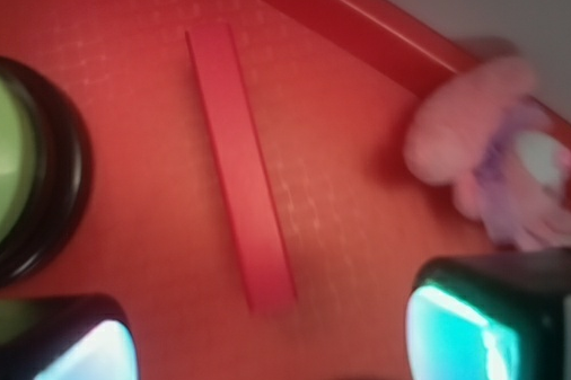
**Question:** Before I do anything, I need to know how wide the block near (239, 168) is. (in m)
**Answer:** 0.013 m

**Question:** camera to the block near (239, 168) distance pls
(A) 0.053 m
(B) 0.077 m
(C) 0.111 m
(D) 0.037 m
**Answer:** (C) 0.111 m

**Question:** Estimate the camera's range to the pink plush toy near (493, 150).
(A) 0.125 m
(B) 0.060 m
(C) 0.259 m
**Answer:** (A) 0.125 m

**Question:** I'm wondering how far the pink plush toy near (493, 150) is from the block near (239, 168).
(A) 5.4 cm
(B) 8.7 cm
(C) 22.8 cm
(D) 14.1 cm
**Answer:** (B) 8.7 cm

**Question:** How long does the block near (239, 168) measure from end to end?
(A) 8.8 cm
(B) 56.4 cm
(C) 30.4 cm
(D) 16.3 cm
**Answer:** (A) 8.8 cm

